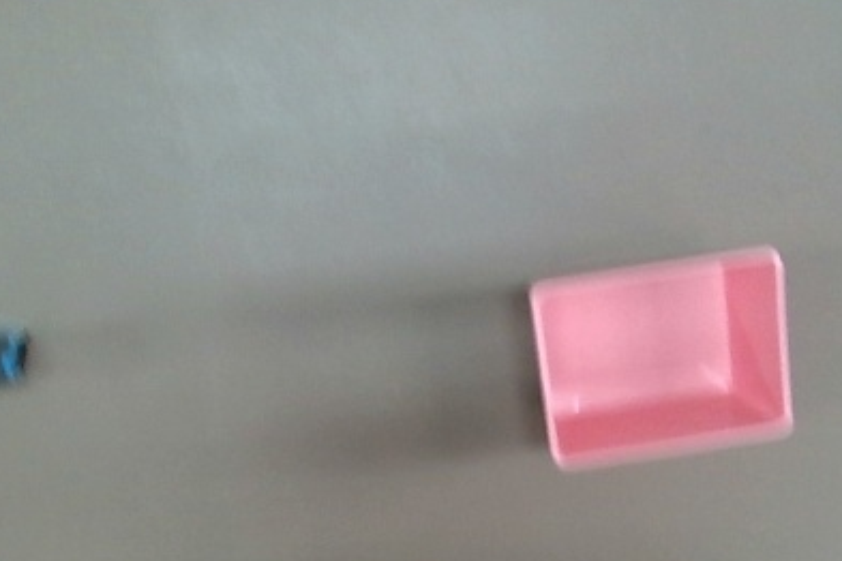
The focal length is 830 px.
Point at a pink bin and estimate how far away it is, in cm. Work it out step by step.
Pixel: (660, 354)
Edge pixels: (542, 375), (786, 342)
Size in pixels = √((786 - 542)² + (375 - 342)²) = 246 px
Actual size ≈ 15.2 cm
Distance from the camera = focal length × actual size / size in pixels = 830 × 15.2 / 246 = 51.3 cm
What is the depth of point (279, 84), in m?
0.51
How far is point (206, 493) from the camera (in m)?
0.56
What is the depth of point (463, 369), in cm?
55.0
